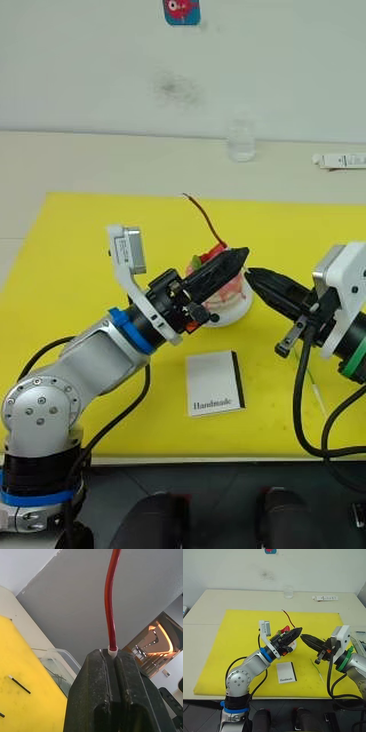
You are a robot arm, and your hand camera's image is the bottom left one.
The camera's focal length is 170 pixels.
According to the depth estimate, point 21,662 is 368 millimetres from the camera.
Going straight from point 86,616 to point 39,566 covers 323 millimetres.
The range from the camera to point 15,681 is 303 millimetres.
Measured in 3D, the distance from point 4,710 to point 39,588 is 682 millimetres.
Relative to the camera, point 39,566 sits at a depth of 795 millimetres.
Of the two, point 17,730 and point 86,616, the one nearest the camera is point 17,730.
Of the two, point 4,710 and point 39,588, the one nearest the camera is point 4,710.
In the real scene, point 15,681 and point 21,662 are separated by 72 millimetres, point to point.
